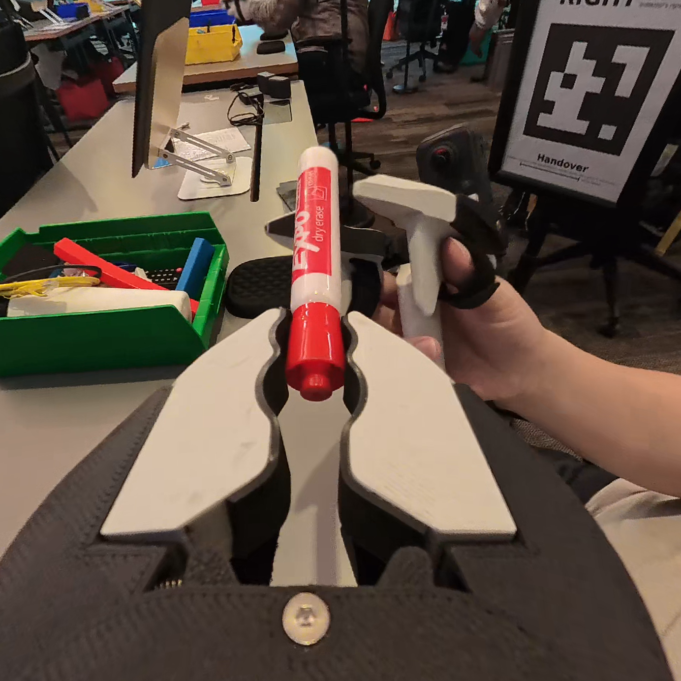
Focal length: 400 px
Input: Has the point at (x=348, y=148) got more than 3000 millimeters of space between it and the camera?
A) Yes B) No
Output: B) No
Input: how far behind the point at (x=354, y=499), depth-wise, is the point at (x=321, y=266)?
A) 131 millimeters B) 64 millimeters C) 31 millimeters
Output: B) 64 millimeters
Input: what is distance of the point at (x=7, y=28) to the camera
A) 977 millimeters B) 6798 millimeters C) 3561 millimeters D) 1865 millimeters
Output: A) 977 millimeters
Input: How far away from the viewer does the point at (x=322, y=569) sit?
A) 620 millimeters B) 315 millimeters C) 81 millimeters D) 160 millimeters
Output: B) 315 millimeters
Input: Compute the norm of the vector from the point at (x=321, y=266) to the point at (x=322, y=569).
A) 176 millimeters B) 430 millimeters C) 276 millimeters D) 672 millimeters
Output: C) 276 millimeters
